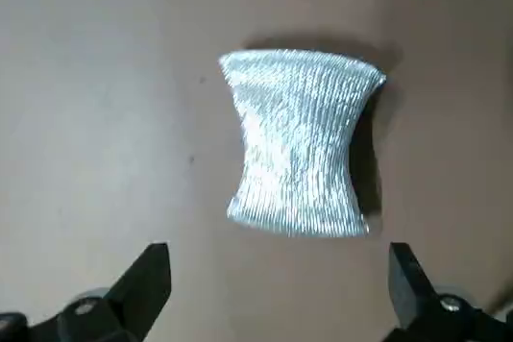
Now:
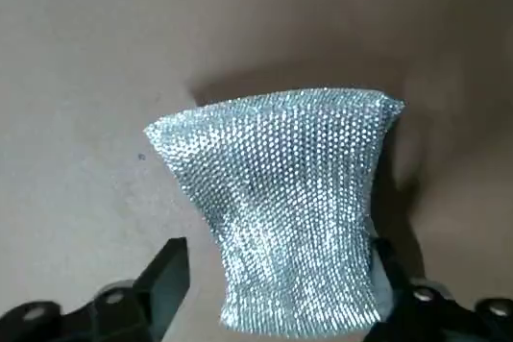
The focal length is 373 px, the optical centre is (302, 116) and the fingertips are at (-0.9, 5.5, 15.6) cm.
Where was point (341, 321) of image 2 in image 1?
[327, 226]
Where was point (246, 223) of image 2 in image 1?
[268, 131]
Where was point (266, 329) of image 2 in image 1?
[265, 221]
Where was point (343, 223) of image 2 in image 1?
[332, 145]
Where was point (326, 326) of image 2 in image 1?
[315, 227]
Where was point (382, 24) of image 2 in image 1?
[382, 26]
